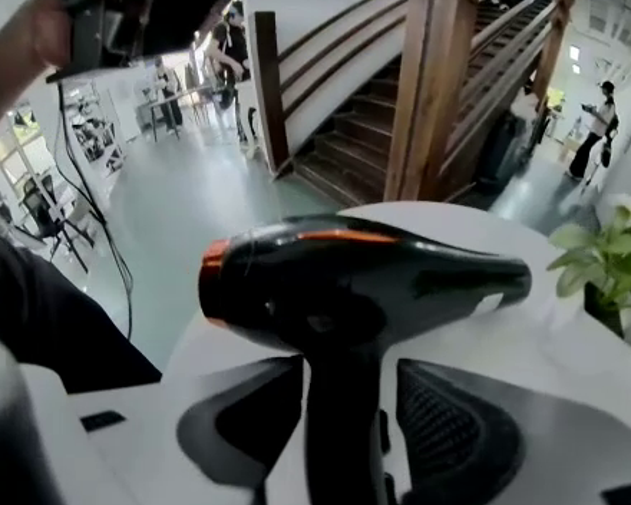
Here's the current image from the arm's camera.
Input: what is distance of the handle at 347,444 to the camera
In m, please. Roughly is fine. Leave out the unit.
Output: 0.08
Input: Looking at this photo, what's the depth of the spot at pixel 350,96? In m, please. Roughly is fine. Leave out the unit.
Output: 1.85
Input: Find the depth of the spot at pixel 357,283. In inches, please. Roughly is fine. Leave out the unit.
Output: 3
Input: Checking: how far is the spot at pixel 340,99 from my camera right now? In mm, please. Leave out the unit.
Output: 1886
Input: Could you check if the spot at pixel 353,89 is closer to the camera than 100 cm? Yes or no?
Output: No
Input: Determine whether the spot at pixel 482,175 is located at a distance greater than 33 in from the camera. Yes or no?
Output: Yes
